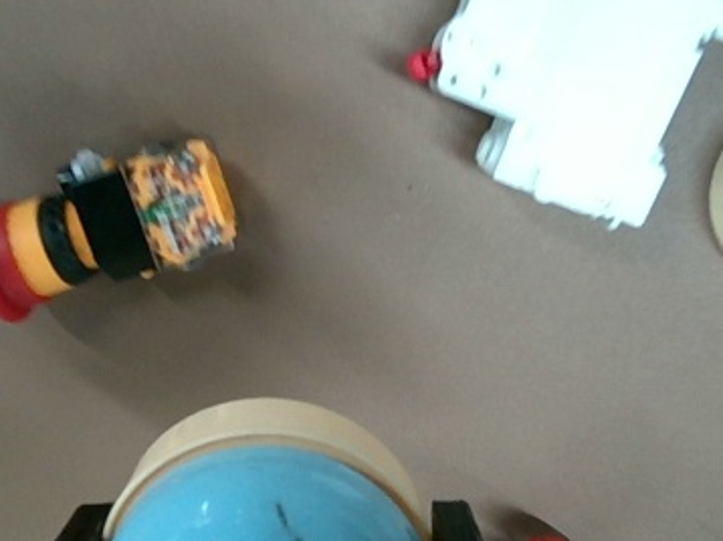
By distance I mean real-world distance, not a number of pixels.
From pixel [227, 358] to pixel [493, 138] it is 11.2 centimetres.
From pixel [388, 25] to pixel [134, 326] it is 12.7 centimetres.
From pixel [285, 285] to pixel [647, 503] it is 14.3 centimetres.
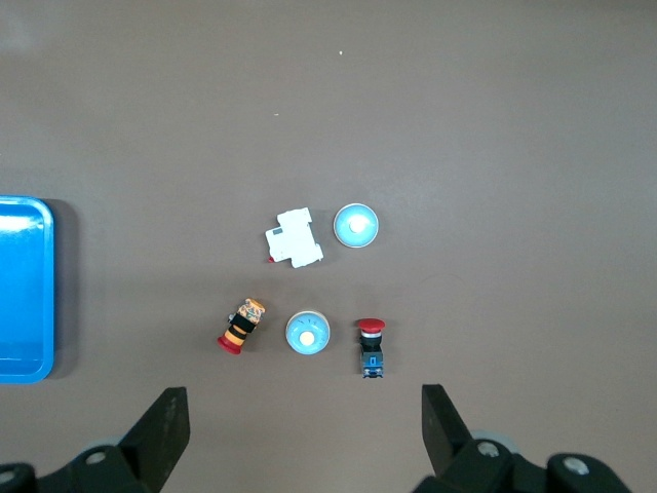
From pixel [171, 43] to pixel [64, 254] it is 34.3 centimetres.
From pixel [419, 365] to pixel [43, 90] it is 67.7 centimetres.
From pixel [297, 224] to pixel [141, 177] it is 24.1 centimetres.
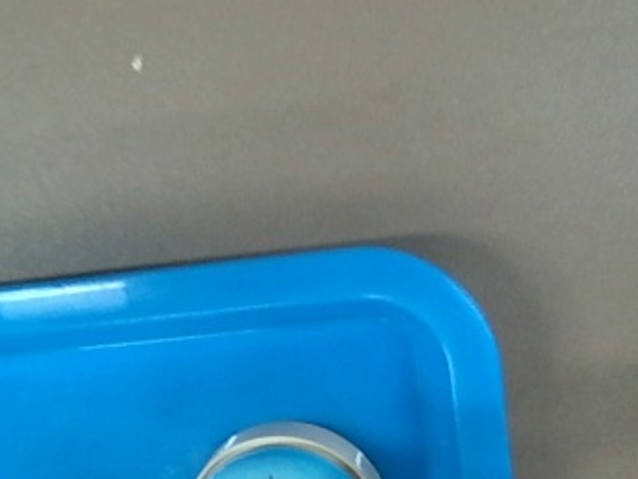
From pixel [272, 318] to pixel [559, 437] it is 9.7 centimetres.
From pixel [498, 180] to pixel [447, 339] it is 5.5 centimetres.
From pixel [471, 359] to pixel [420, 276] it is 2.7 centimetres.
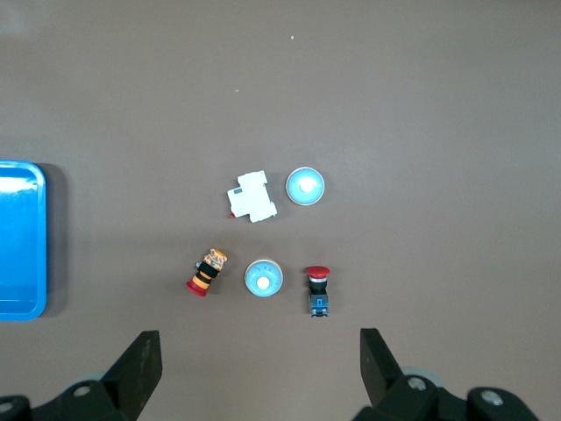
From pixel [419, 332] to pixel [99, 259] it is 57.3 centimetres.
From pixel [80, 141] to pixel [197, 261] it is 28.4 centimetres.
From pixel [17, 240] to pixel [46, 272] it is 8.2 centimetres.
